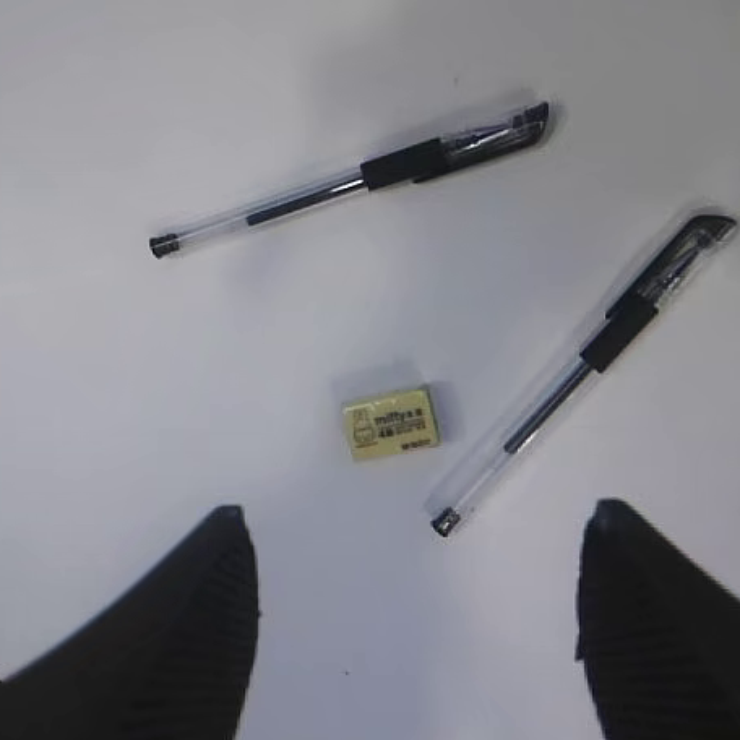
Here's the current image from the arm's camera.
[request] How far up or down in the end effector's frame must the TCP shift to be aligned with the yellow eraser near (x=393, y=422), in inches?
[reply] down: 2.6 in
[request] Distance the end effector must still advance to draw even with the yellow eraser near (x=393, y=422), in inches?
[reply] 6.0 in
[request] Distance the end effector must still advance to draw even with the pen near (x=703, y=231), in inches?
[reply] 6.5 in
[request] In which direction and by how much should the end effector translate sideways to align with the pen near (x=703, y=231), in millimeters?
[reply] right: 103 mm
